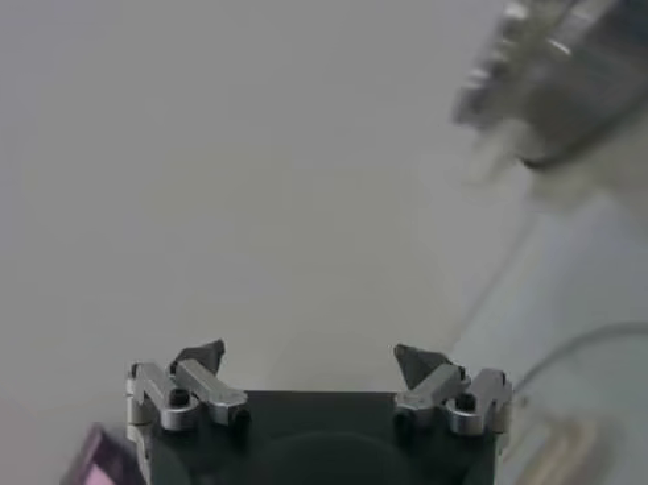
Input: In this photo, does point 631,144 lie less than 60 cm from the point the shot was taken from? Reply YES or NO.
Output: YES.
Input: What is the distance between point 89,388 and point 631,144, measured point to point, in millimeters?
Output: About 848 mm.
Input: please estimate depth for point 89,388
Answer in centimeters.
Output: About 76 cm.
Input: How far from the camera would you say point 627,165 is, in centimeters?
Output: About 30 cm.
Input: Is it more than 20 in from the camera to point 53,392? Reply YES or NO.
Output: YES.
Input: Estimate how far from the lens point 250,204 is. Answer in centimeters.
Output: About 72 cm.
